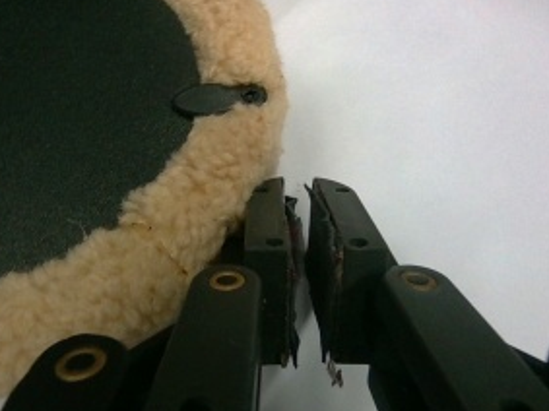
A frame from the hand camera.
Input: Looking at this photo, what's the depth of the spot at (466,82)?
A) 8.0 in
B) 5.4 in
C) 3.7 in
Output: B
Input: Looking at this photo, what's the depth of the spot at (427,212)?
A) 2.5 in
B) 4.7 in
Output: B
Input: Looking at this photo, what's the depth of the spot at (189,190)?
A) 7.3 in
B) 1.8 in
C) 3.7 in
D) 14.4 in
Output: C
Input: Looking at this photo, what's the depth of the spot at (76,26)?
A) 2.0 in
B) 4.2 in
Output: B
